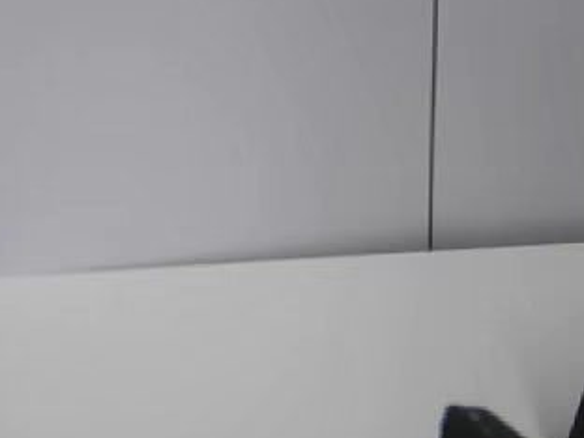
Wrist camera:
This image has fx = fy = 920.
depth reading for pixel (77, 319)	69.7 centimetres
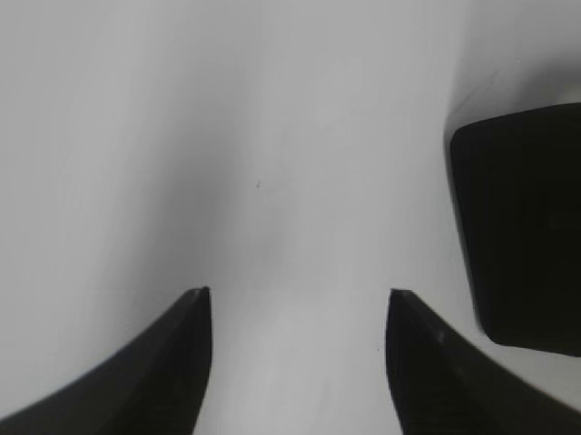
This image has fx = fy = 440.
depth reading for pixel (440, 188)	30.4 centimetres
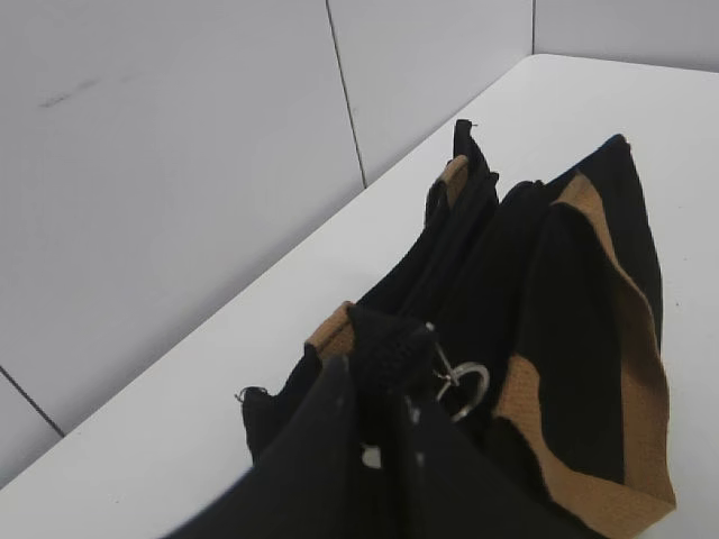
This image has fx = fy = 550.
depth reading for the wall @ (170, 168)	44.8 centimetres
